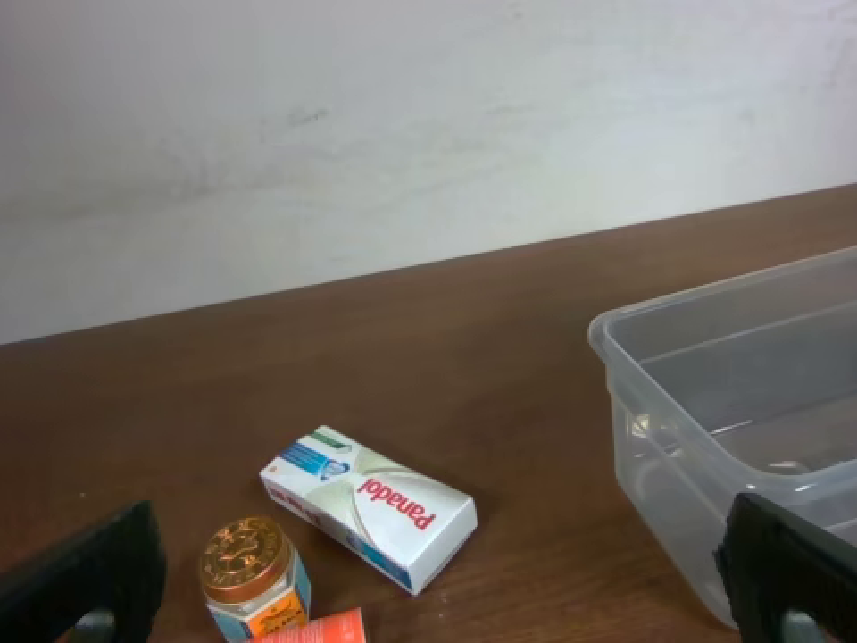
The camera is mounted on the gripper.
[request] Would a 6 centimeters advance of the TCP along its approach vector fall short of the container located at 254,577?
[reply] Yes.
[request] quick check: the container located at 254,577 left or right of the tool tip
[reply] Left.
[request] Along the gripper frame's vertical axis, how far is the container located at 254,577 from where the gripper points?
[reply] Down: 12.7 centimeters.
